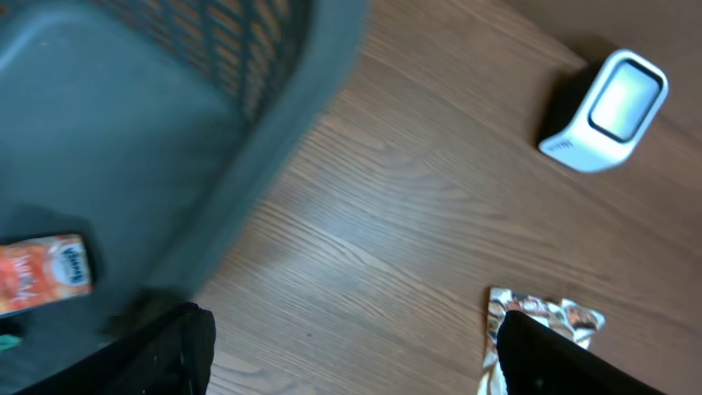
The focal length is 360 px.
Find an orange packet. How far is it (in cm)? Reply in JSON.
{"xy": [45, 270], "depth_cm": 28.1}
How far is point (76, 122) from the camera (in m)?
0.323
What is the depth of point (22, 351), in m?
0.308
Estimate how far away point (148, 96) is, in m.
0.339
